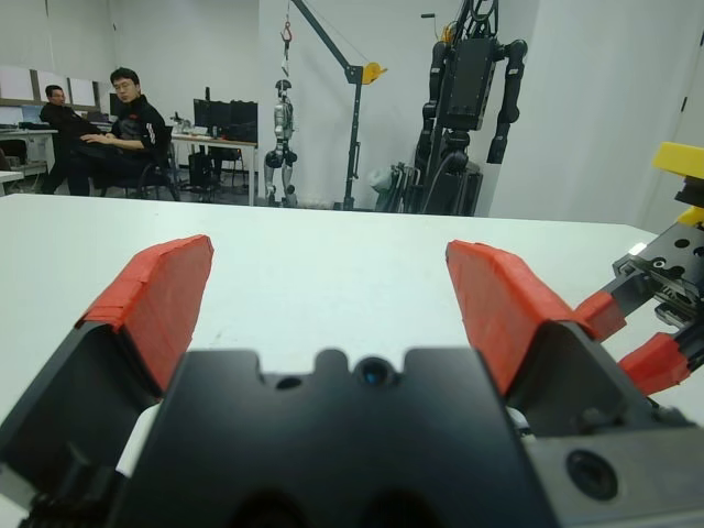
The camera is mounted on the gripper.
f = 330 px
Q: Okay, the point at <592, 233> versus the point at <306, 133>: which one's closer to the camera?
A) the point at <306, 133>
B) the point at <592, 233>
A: B
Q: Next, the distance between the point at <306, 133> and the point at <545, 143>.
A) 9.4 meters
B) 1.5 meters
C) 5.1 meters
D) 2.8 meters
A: B
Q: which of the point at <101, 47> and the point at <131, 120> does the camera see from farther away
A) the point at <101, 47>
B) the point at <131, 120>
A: A
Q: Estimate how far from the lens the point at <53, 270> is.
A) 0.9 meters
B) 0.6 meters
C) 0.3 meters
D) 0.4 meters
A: D
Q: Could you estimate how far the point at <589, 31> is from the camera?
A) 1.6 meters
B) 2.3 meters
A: A
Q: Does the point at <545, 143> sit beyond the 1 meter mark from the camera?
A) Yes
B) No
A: A
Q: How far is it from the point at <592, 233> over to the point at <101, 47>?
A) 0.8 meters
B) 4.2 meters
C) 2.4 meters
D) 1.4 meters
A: B
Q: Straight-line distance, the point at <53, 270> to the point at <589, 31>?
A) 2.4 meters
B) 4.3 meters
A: A
